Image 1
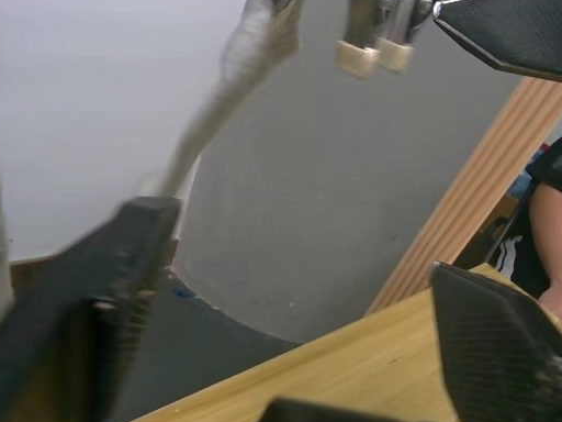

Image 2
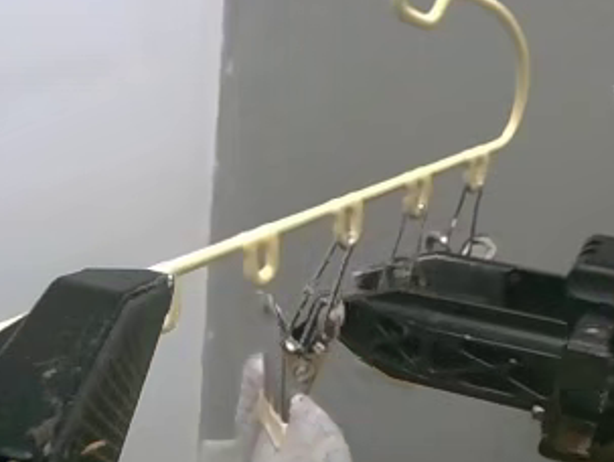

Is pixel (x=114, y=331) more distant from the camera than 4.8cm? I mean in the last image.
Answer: yep
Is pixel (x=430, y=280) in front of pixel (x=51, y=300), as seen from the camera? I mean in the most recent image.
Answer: nope
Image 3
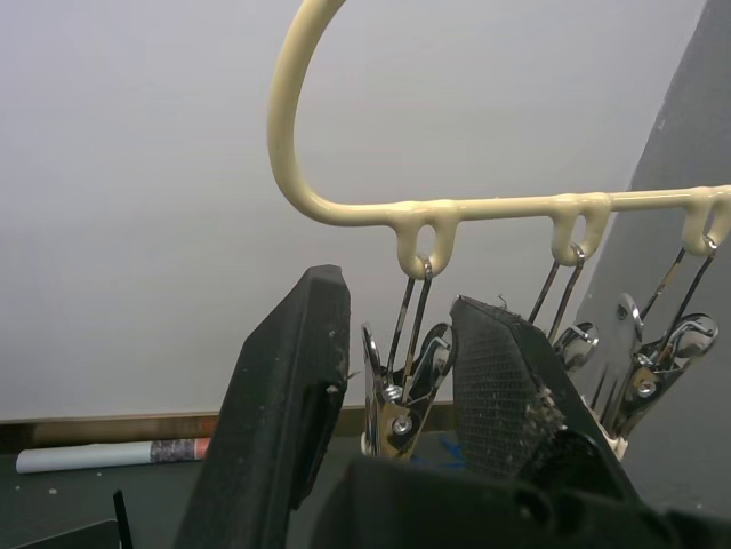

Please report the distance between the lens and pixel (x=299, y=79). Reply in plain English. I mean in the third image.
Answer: 11.5cm from the camera.
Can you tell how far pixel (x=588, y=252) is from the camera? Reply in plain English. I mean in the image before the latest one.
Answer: Around 20.4cm.
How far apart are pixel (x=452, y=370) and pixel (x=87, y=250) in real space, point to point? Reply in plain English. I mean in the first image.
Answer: Around 7.6cm.
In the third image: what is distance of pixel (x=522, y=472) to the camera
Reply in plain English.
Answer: Around 6.5cm.
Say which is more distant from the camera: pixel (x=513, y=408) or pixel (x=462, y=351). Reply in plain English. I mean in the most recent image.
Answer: Pixel (x=462, y=351).
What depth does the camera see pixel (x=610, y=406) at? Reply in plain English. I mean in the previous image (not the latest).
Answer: Roughly 18.5cm from the viewpoint.
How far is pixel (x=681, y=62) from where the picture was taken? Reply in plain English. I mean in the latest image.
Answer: Its depth is about 81.6cm.
